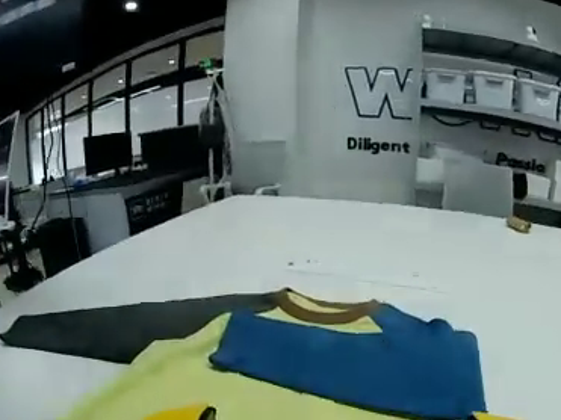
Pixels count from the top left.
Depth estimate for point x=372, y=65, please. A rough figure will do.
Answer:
2.4 m
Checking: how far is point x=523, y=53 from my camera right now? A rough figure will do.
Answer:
1.7 m
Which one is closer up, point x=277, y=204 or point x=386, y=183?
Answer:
point x=277, y=204
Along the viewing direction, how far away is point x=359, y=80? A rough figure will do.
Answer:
2.5 m
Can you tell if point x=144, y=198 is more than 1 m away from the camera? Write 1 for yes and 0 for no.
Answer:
1
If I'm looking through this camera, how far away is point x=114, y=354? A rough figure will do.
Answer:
0.3 m
